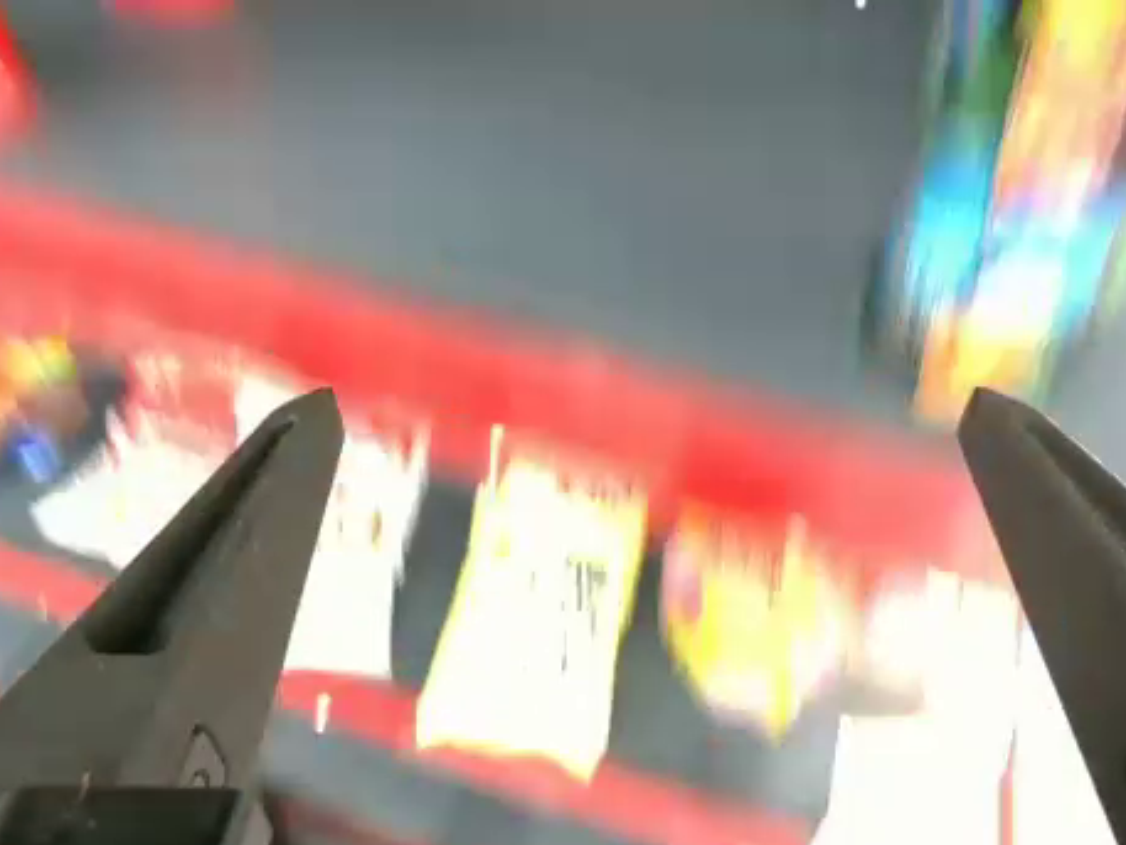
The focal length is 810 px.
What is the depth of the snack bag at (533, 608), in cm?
62.9
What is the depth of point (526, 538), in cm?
66.0
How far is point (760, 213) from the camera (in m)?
0.29
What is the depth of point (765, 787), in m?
0.60
